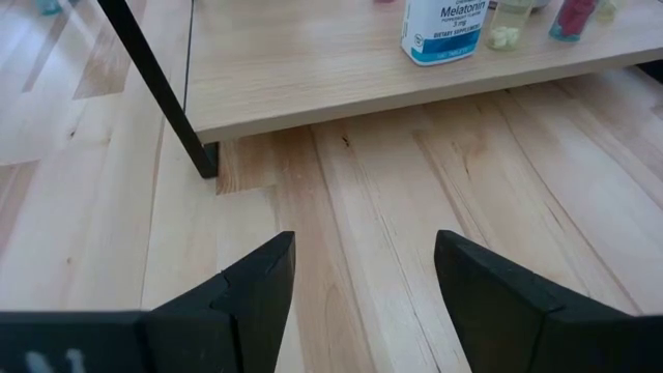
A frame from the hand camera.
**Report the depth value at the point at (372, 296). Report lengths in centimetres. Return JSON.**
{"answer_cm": 19.4}

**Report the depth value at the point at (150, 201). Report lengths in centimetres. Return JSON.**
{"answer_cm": 24.0}

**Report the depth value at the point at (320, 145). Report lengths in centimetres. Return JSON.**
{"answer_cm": 26.7}

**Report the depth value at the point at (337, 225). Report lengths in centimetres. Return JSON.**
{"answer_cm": 22.4}

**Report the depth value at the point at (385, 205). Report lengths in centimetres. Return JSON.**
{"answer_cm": 23.2}

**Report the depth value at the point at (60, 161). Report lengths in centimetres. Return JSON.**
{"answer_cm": 26.6}

